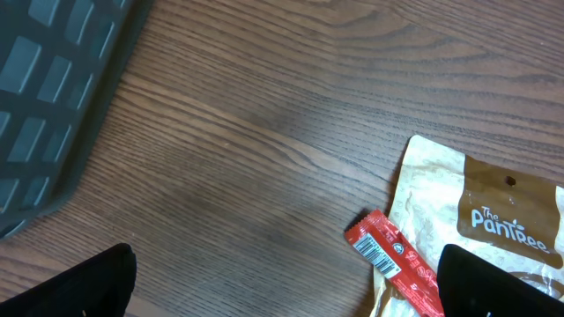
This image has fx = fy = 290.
Which way to the red stick pack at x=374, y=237 from the tool tip, left or right? Tell me briefly. The answer is right.
The brown snack pouch at x=471, y=203 sideways from the fingers: how far? [cm] Reply in plain English. 13.4 cm right to line up with the brown snack pouch at x=471, y=203.
The brown snack pouch at x=471, y=203 — depth? [cm] Tell me briefly. Roughly 20.1 cm.
